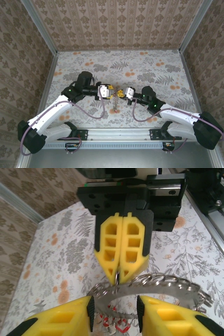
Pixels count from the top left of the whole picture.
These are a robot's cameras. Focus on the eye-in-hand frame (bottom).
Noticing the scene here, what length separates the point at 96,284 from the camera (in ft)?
1.284

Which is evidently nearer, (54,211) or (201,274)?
(201,274)

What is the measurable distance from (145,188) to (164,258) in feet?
0.817

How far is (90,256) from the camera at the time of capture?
0.457 m

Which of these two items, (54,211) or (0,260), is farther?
(54,211)

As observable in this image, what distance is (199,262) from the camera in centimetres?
29.6

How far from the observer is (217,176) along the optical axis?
34.8cm

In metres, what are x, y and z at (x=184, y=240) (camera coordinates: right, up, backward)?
(0.177, 0.030, -0.337)

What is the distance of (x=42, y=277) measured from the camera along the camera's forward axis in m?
0.518

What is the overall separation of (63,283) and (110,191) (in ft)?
1.308

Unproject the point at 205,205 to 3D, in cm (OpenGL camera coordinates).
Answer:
(24.1, 12.3, -35.1)

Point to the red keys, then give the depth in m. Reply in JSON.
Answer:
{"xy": [117, 326], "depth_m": 0.301}

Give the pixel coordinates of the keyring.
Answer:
[159, 286]

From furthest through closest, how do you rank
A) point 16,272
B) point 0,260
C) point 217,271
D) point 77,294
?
point 16,272, point 0,260, point 77,294, point 217,271

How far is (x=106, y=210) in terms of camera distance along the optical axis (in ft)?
0.413

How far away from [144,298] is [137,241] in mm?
53

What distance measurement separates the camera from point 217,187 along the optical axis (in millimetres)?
355

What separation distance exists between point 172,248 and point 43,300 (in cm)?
43.2

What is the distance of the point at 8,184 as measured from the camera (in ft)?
2.142
